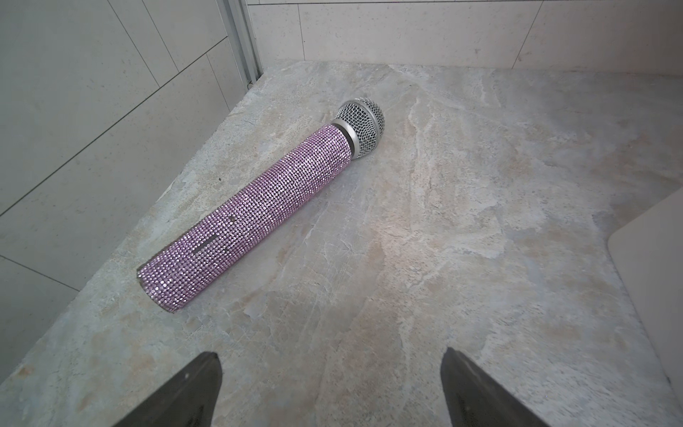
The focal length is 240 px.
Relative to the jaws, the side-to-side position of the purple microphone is 54 millimeters to the left.
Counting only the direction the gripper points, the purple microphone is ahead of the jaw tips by 100 millimeters.
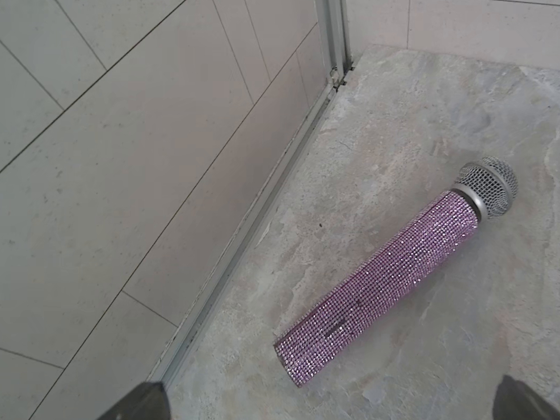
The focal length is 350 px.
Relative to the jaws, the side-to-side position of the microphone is 44 millimeters to the right.
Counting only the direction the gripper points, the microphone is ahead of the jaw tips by 143 millimeters.
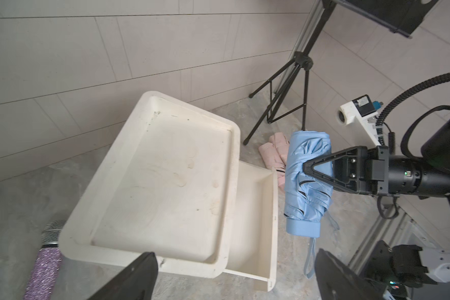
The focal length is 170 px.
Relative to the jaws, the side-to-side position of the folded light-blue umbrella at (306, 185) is 115 millimeters to the right.
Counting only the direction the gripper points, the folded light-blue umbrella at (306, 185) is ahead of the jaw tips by 173 millimeters.
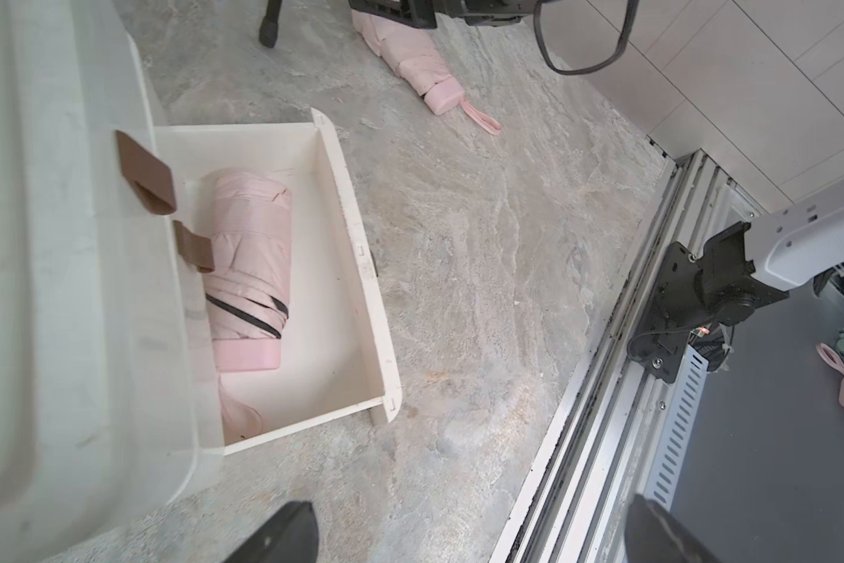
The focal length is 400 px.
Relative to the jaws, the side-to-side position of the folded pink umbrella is 185 millimeters to the left.
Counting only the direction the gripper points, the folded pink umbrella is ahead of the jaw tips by 243 millimeters.
